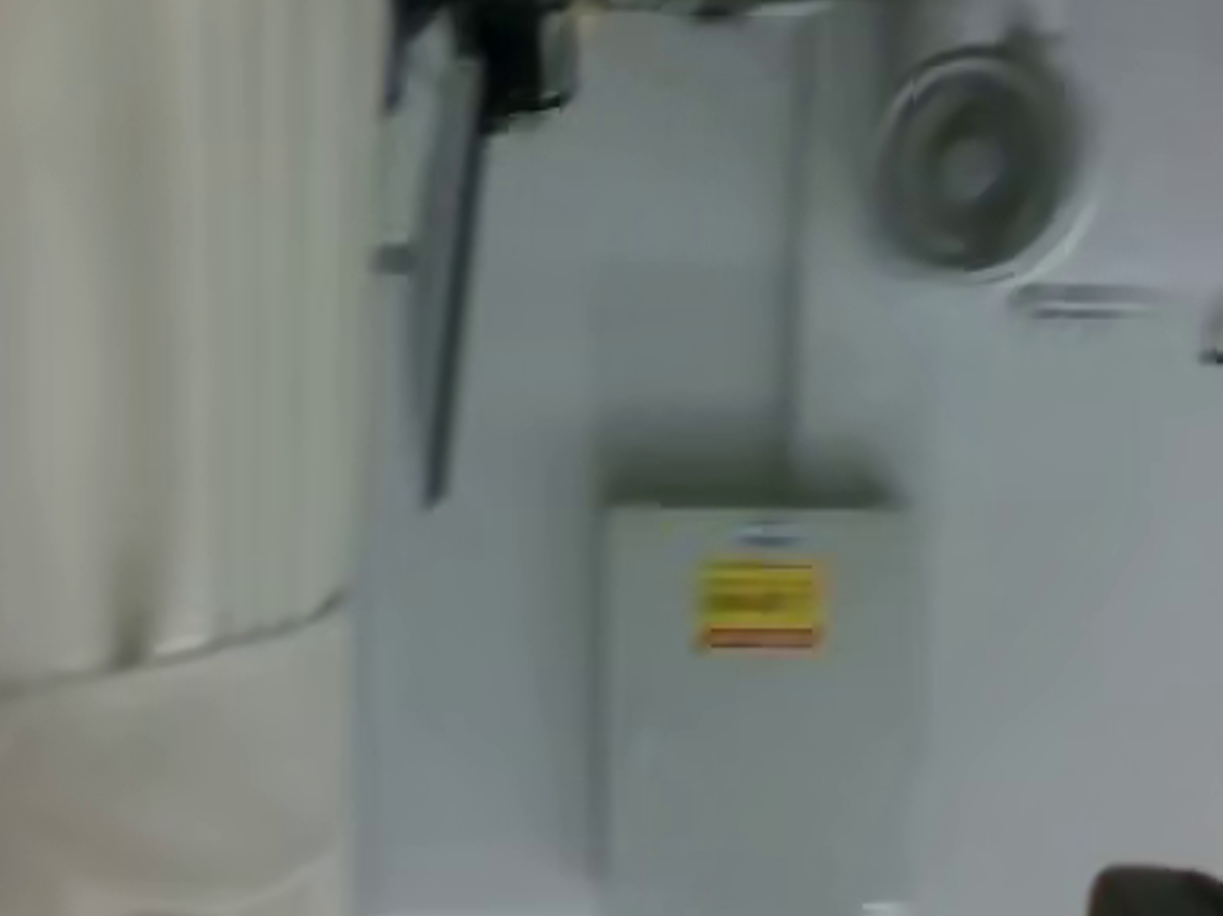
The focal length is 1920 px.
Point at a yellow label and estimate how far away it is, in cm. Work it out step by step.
Pixel: (756, 604)
Opposite edges: (699, 601), (823, 601)
Apparent size = 823 - 699 = 124 px
Actual size ≈ 19.4 cm
Depth = focal length · actual size / apparent size = 1920 · 19.4 / 124 = 300.4 cm
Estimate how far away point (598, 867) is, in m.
3.148
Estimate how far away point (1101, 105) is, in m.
2.530
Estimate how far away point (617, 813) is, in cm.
311.9
